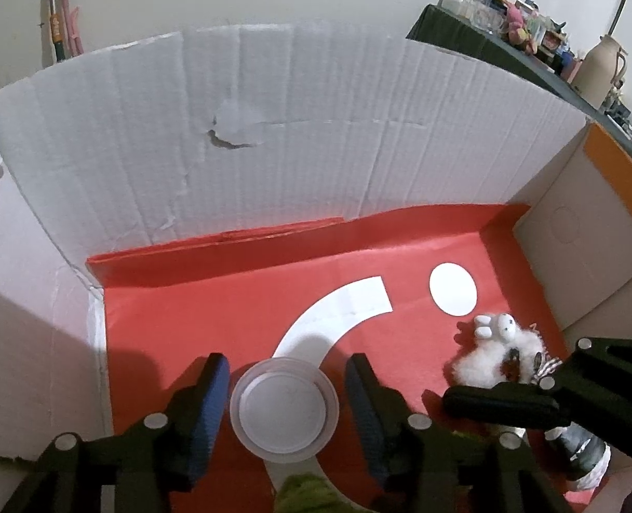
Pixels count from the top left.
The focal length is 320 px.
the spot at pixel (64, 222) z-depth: 9.1 centimetres
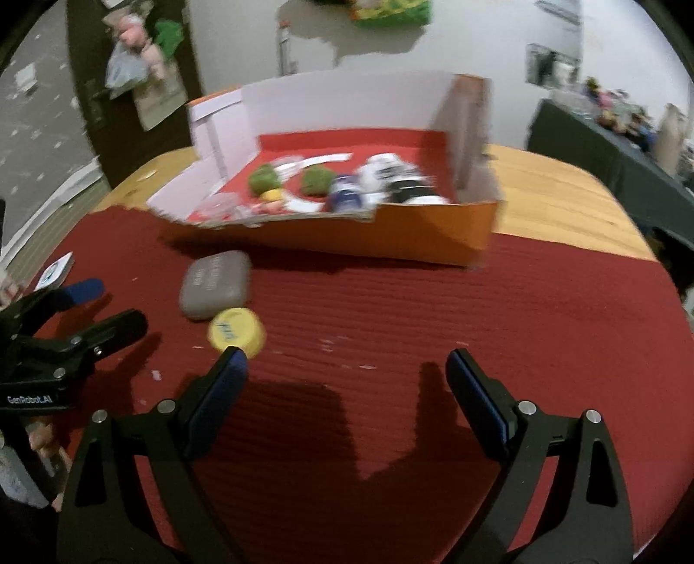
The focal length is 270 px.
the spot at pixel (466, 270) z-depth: 15.7 centimetres
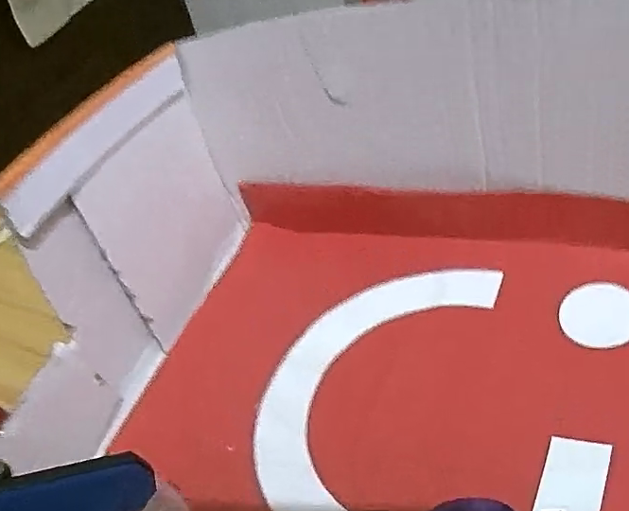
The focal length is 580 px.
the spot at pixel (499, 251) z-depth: 23.3 centimetres
